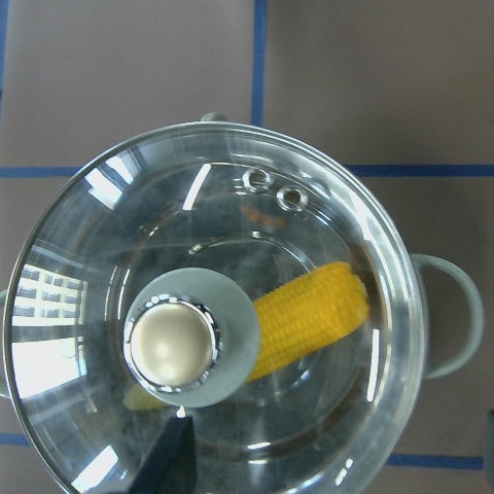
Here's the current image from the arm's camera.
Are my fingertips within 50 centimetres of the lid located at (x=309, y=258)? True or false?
true

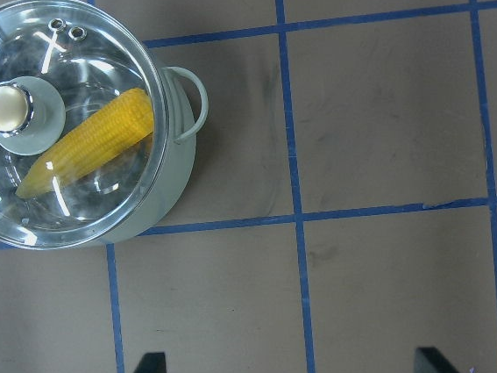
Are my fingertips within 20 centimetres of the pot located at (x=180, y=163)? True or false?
false

